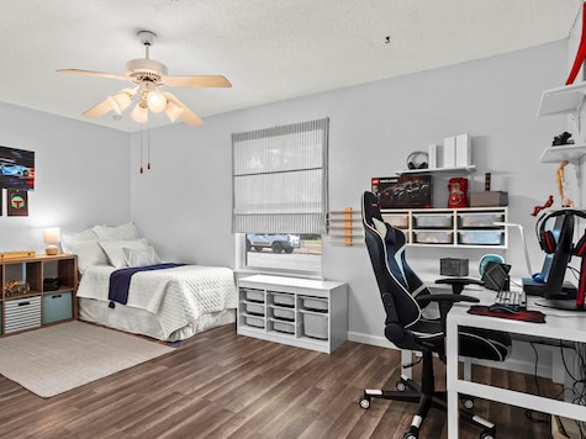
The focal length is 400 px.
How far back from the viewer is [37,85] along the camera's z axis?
383 cm

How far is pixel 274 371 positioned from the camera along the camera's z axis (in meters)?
3.28

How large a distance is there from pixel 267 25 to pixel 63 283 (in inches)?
157

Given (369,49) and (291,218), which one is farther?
(291,218)

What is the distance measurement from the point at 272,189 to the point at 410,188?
1616mm

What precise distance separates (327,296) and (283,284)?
51 centimetres

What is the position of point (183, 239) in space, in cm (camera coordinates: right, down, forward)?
(-153, 28, 537)

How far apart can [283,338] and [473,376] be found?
5.49ft

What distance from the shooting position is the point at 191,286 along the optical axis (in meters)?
4.06

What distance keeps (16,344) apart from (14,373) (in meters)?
0.82

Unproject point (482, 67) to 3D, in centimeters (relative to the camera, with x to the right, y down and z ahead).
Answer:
(161, -130, 361)

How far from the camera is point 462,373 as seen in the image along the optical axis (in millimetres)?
3387

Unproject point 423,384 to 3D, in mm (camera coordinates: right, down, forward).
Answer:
(817, 1046, 2612)

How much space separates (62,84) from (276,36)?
2342 mm

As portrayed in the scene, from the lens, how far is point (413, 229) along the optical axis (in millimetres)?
3693

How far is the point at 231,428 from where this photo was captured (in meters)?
2.36

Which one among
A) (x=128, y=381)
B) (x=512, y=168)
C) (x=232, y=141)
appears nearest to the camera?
(x=128, y=381)

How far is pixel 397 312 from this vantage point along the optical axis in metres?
2.49

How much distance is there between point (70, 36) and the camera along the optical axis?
2.83 metres

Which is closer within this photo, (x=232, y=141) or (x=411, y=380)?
(x=411, y=380)

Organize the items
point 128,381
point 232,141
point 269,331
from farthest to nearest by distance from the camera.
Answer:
1. point 232,141
2. point 269,331
3. point 128,381

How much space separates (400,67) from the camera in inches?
147

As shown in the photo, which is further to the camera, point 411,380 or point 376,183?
point 376,183
